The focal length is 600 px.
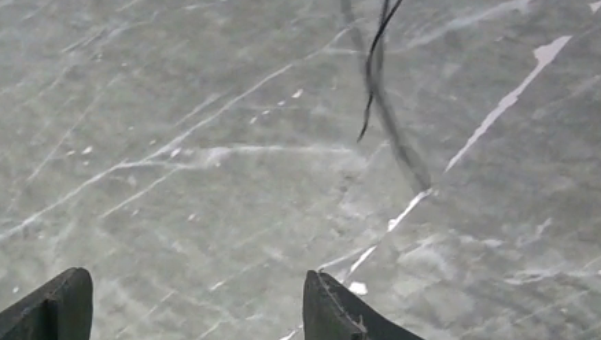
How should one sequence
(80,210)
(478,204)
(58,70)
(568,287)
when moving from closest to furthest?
(568,287), (478,204), (80,210), (58,70)

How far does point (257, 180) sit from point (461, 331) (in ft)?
0.446

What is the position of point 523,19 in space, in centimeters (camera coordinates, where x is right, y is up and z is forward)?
(12.1, 8.2, 35.4)

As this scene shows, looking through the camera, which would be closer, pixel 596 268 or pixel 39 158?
pixel 596 268

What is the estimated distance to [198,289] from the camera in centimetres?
31.5

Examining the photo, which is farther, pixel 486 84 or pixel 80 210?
pixel 80 210

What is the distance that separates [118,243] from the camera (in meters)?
0.343

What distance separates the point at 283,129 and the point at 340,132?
35 millimetres

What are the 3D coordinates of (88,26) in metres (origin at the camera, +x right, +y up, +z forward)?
(-0.165, 0.112, 0.453)

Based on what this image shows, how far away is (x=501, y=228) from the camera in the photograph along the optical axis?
11.63 inches

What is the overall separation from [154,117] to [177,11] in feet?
0.305

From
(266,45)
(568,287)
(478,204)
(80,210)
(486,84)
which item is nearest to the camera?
(568,287)

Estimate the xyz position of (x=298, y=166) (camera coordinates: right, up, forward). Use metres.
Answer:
(-0.002, 0.002, 0.341)

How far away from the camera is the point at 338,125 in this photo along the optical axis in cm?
34.8

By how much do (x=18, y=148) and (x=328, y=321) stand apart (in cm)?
36.3

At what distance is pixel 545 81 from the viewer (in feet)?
1.085

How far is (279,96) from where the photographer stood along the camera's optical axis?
37.0 cm

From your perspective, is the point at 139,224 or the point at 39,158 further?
the point at 39,158

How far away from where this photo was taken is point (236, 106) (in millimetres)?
374

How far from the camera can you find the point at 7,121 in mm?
423

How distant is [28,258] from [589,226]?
1.016ft

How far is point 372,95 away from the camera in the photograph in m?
0.353

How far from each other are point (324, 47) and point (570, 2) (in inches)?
5.32
